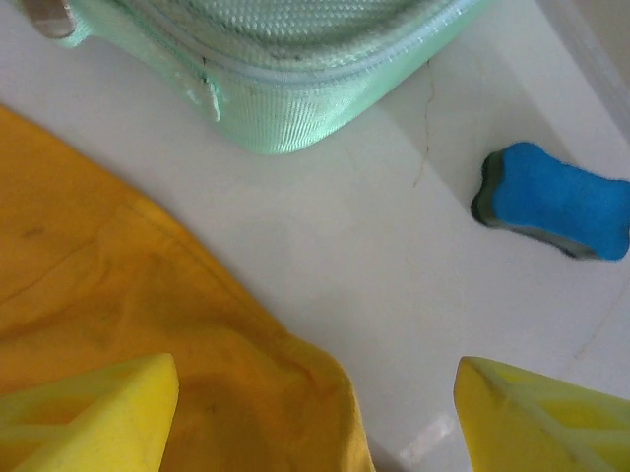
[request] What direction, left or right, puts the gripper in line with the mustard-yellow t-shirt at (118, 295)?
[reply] I'd say left.
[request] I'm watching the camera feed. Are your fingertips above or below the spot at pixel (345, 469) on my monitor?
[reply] The fingertips appear above the spot at pixel (345, 469) in the image.
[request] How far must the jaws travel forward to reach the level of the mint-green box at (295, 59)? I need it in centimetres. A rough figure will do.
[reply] Something like 3 centimetres.
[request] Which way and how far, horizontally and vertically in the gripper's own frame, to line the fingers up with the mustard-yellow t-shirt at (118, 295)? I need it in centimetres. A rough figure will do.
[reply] You'd move 8 centimetres to the left and 2 centimetres down.
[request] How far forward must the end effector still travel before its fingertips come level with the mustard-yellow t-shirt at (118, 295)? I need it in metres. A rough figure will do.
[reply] Approx. 0.06 metres.
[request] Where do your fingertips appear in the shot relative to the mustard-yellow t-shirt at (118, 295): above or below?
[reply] The fingertips appear below the mustard-yellow t-shirt at (118, 295) in the shot.
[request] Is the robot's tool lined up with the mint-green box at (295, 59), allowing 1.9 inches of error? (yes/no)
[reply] No.
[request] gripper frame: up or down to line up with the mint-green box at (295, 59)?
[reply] To aim directly at the mint-green box at (295, 59), the end effector must shift, in its own frame, up.
